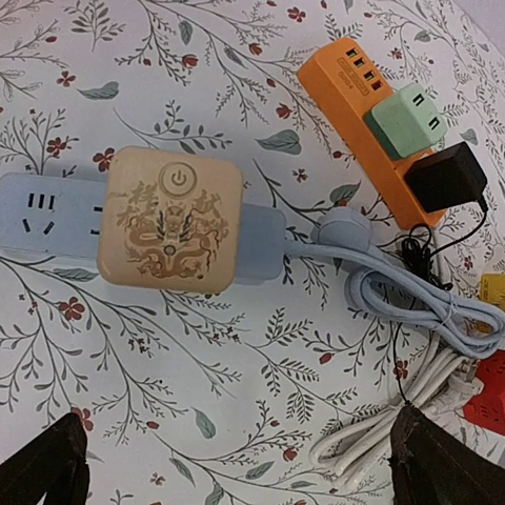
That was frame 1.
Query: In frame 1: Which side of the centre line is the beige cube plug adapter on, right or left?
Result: left
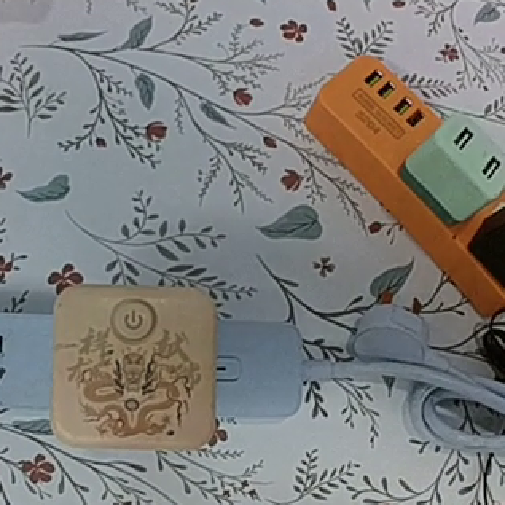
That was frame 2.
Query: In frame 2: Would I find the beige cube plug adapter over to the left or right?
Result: left
